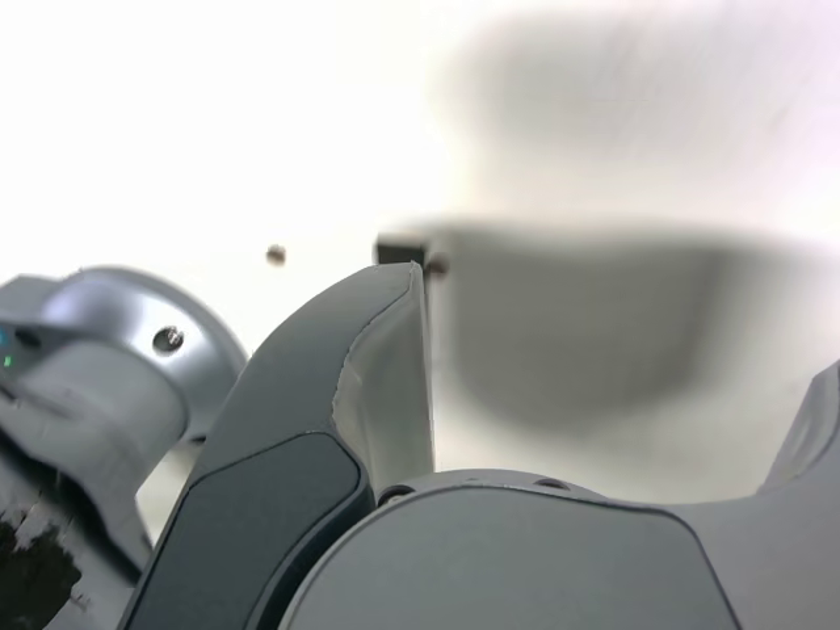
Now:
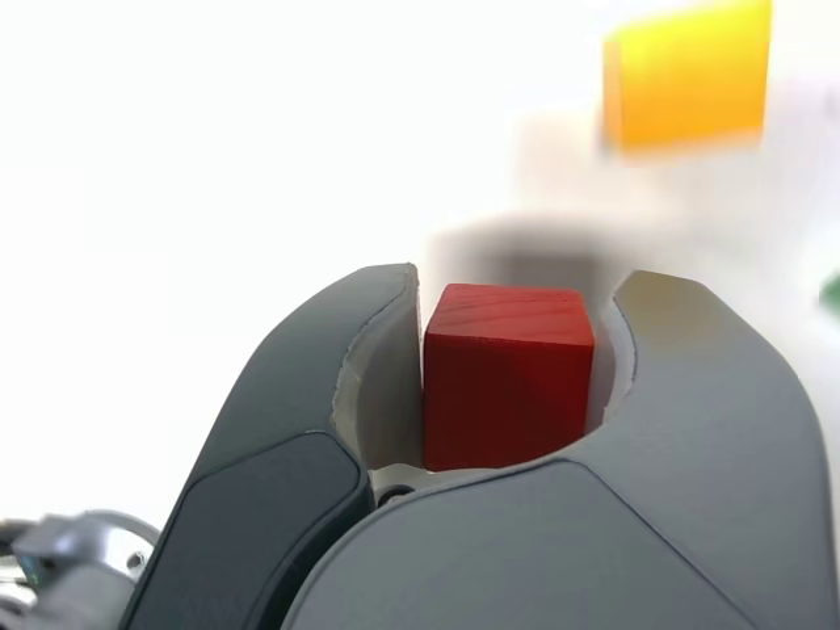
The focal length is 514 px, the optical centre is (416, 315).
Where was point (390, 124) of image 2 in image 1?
out of view
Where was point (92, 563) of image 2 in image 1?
[101, 340]
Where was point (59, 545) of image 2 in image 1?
[50, 310]
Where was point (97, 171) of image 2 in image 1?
out of view
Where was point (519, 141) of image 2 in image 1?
out of view
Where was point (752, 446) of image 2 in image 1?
out of view
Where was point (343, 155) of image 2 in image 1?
out of view
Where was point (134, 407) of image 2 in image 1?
[171, 43]
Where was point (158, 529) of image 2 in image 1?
[201, 300]
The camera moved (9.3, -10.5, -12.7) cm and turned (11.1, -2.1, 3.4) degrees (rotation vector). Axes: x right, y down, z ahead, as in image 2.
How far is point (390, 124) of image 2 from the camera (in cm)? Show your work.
Match in image 1: out of view, so can't triangulate
Depth by eye ~ 21.2 cm
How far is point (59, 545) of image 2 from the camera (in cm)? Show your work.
Match in image 1: (50, 310)
Lens distortion: small
Without the rotation = (50, 310) rotated by (-11.1, 2.1, -3.4) degrees = (74, 431)
Shift in y = 431 - 545 = -114 px
Pixels from centre = 431 - 315 = 116 px
Depth = (focal length * move down - pixels from centre * move ahead) / shift = (514 * (-10.5) - 116 * (-12.7)) / (-114) = (-5397 - (-1473.2)) / (-114) = -3923.8 / (-114) = 34.4 cm
